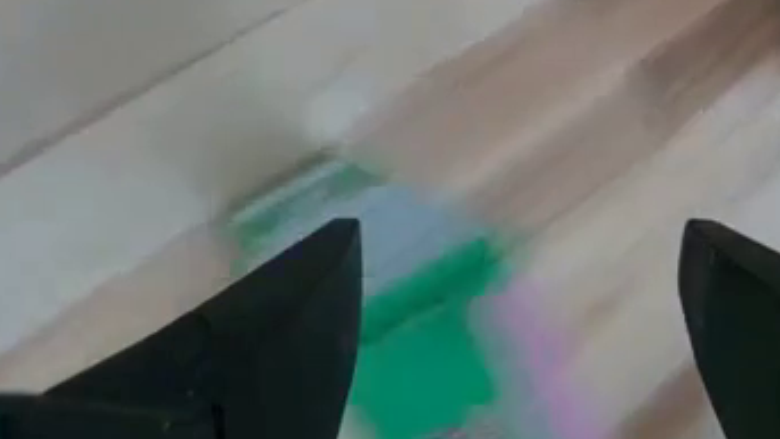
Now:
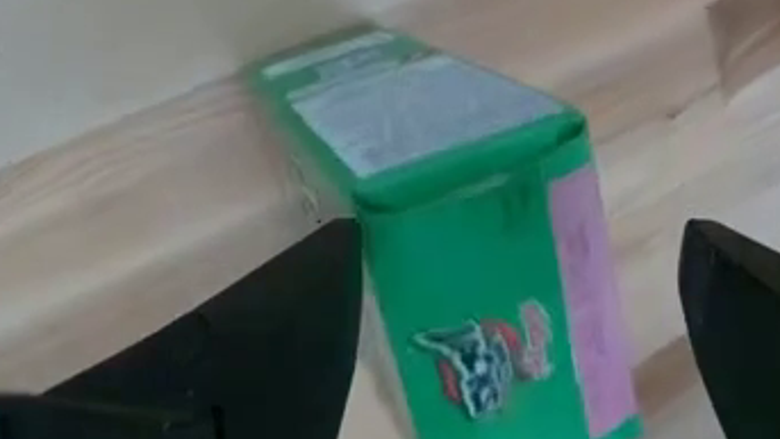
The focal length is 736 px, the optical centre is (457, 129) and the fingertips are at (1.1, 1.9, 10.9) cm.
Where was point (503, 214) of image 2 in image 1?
[450, 331]
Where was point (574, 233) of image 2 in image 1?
[511, 338]
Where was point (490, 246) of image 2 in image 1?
[440, 362]
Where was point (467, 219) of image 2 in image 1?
[421, 339]
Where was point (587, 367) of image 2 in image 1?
out of view
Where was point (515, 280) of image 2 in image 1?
[461, 391]
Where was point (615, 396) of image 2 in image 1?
out of view
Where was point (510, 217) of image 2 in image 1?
[455, 333]
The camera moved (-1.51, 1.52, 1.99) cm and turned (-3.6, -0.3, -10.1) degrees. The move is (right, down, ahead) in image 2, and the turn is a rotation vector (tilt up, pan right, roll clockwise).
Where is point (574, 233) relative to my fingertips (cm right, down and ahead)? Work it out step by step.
In image 1: (511, 338)
Lens distortion: small
Without the rotation = (511, 338) rotated by (3.6, 0.3, 10.1) degrees = (481, 296)
Shift in x = 481 − 574 = -93 px
Pixels from centre = 481 − 457 = 24 px
Depth = (focal length × move right − pixels from centre × move ahead) / shift = (736 × (-1.51) − 24 × 1.99) / (-93) = (-1111.36 − 47.76) / (-93) = -1159.12 / (-93) = 12.5 cm
Right of the camera = (x − centre x) × depth / focal length = (574 − 457) × 12.5 / 736 = 2.0 cm
Down from the camera = (y − centre y) × depth / focal length = (233 − 129) × 12.5 / 736 = 1.8 cm
From the fingertips = (right, down, depth) − fingertips = (2.0, 1.8, 12.5) − (1.1, 1.9, 10.9) = (0.9, -0.1, 1.6) cm
Between the fingers? no
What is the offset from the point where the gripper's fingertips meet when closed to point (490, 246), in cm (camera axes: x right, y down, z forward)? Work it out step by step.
In image 1: (440, 362)
Lens distortion: small
Without the rotation = (440, 362) rotated by (3.6, 0.3, 10.1) degrees = (408, 306)
Shift in x = 408 − 490 = -82 px
Pixels from centre = 408 − 457 = -49 px
Depth = (focal length × move right − pixels from centre × move ahead) / shift = (736 × (-1.51) − (-49) × 1.99) / (-82) = (-1111.36 − (-97.51)) / (-82) = -1013.85 / (-82) = 12.4 cm
Right of the camera = (x − centre x) × depth / focal length = (490 − 457) × 12.4 / 736 = 0.6 cm
Down from the camera = (y − centre y) × depth / focal length = (246 − 129) × 12.4 / 736 = 2.0 cm
From the fingertips = (right, down, depth) − fingertips = (0.6, 2.0, 12.4) − (1.1, 1.9, 10.9) = (-0.5, 0.1, 1.5) cm
Between the fingers? maybe
